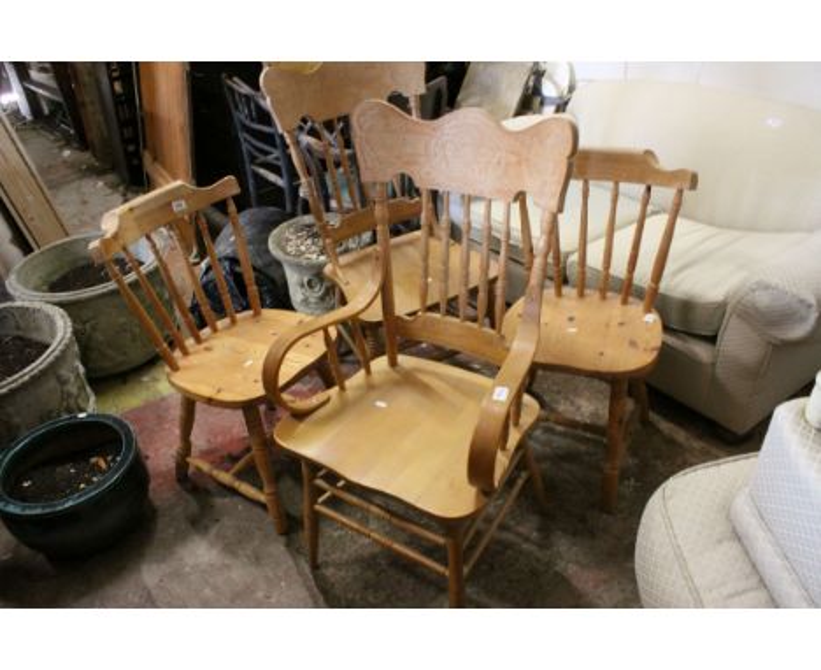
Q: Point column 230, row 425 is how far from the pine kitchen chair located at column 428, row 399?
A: I'd say 81.4 centimeters.
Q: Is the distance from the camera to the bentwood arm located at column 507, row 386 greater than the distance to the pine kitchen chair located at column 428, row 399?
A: No.
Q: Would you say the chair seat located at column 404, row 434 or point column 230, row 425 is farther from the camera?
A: The farther one is point column 230, row 425.
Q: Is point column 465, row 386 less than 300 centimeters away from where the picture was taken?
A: Yes.
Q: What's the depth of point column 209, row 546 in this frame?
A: Roughly 196.3 centimeters from the viewpoint.
